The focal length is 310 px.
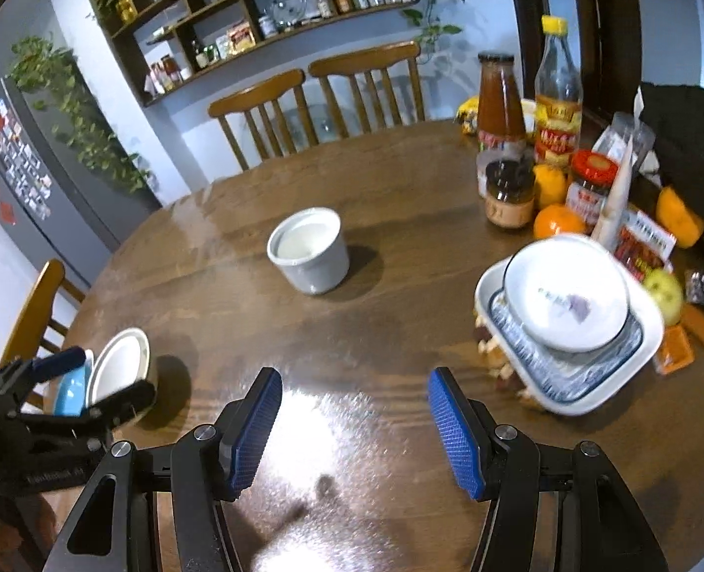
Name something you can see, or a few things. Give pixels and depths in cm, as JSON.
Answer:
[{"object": "white bowl", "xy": [565, 297], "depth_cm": 21.3}, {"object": "blue-patterned square dish", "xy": [570, 374], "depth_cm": 17.8}]

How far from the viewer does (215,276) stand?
0.430 meters

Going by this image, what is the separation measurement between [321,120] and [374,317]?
1279 millimetres

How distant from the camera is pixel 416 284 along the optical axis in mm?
316

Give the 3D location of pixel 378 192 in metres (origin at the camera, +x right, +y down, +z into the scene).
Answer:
(0.040, -0.141, 0.444)

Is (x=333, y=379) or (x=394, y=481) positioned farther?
(x=333, y=379)

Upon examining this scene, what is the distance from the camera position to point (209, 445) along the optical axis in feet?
0.233

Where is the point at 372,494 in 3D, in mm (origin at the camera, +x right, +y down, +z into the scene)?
(16, 162, 197)

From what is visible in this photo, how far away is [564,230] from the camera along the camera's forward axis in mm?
252

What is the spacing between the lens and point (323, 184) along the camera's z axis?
50.5 cm

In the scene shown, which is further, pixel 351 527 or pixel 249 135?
pixel 249 135

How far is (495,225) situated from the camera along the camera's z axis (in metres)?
0.339

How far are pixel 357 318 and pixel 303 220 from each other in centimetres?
13.4

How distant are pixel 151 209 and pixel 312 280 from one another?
1565 millimetres

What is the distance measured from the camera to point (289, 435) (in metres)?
0.247

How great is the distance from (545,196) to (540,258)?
12.2cm

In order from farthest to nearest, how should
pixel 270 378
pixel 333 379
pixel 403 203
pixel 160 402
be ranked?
pixel 403 203 > pixel 160 402 > pixel 333 379 > pixel 270 378

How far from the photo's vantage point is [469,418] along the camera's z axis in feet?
0.272
